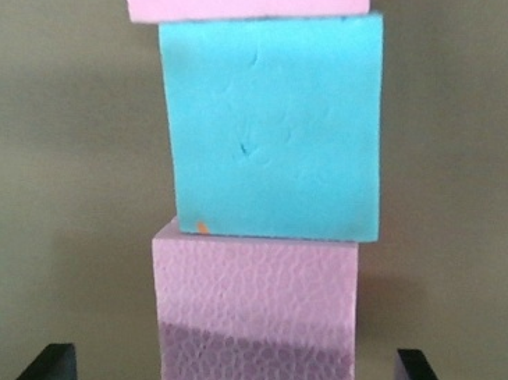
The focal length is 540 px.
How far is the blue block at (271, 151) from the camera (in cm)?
14.6
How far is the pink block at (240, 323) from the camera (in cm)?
16.0
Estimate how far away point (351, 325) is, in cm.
15.3
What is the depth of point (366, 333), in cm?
23.1
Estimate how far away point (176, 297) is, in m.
0.160
